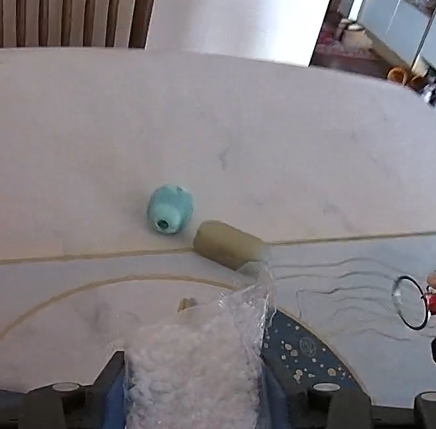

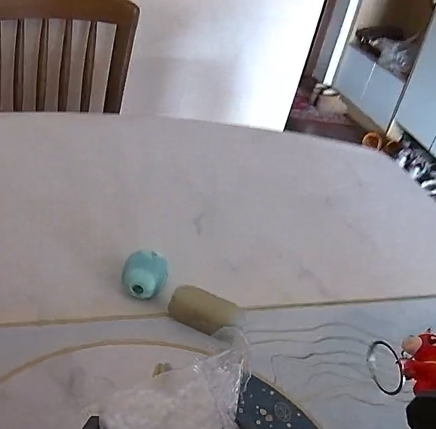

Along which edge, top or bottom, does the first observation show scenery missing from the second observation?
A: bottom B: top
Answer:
A: bottom
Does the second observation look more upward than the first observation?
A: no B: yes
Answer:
B: yes
